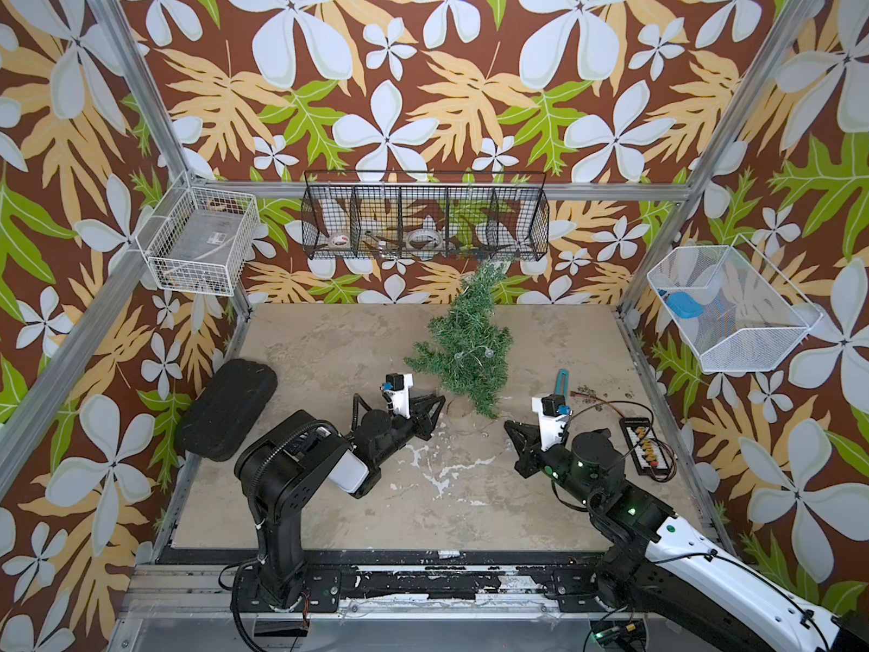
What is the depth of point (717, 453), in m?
0.89
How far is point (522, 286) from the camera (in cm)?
120.5
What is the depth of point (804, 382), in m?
0.69
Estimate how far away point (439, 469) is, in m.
0.91
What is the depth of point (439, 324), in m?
0.77
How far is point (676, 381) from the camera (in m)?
1.04
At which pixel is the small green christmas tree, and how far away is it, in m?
(467, 355), 0.784 m
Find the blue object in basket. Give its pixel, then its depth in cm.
(682, 303), 88.1 cm
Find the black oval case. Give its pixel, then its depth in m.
(219, 420), 0.911 m
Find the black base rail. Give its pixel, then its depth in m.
(537, 580), 0.772 m
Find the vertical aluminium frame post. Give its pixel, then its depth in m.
(685, 207), 0.977 m
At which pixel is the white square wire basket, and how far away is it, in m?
(201, 239), 0.875 m
